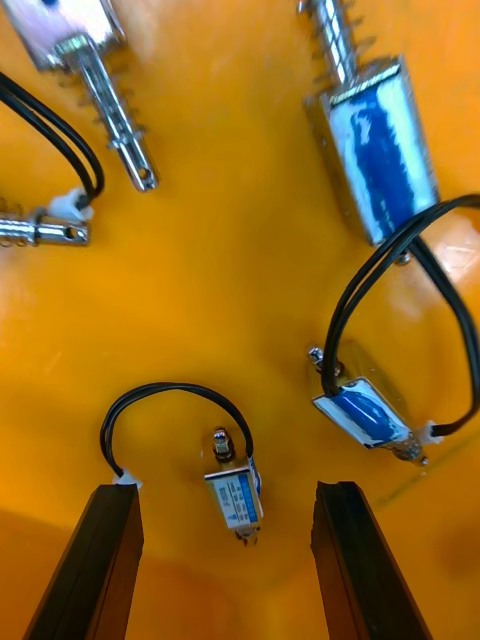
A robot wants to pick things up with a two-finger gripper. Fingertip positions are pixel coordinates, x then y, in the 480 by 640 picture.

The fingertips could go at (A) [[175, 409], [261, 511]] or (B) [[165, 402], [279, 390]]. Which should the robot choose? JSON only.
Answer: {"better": "A", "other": "slips"}

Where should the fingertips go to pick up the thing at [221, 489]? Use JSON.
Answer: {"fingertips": [[170, 460], [290, 443]]}

